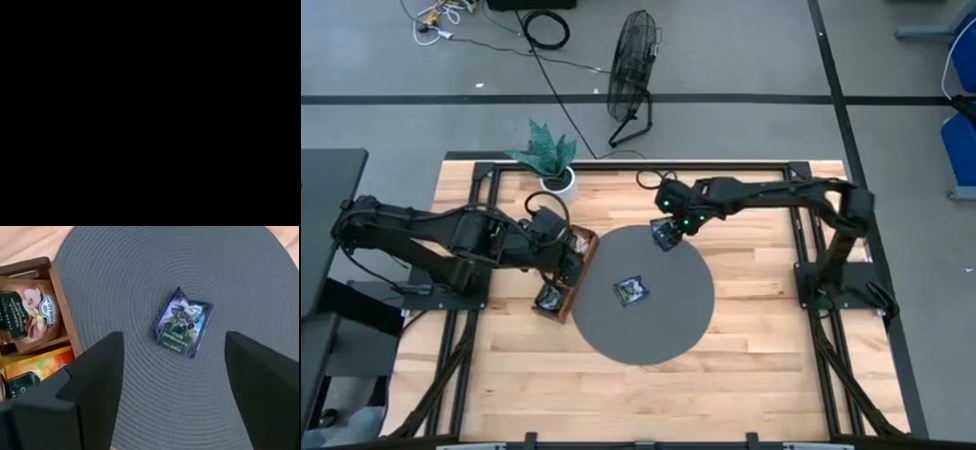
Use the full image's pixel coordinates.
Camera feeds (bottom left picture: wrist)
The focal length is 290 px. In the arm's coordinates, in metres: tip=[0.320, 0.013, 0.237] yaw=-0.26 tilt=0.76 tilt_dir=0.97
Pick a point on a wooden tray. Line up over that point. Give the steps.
Wooden tray: pixel (25, 323)
Spot straight below the gripper: (93, 385)
Offset right in the picture ≈ -0.073 m
Offset up in the picture ≈ 0.049 m
Picture right, in the arm's axes = (cos(yaw), sin(yaw)) = (cos(-0.26), sin(-0.26)) = (0.966, -0.257)
Picture up, in the arm's axes = (-sin(yaw), cos(yaw)) = (0.257, 0.966)
Move = offset right · picture right + offset up · picture up = -0.073 · (0.966, -0.257) + 0.049 · (0.257, 0.966) = (-0.058, 0.066) m
Target = tip + move = (0.320, 0.013) + (-0.058, 0.066) = (0.262, 0.079) m
Length of the move = √((-0.058)² + 0.066²) = 0.088 m
Lined up to begin with (within 0.02 m)? 0.088 ≥ 0.02, so no
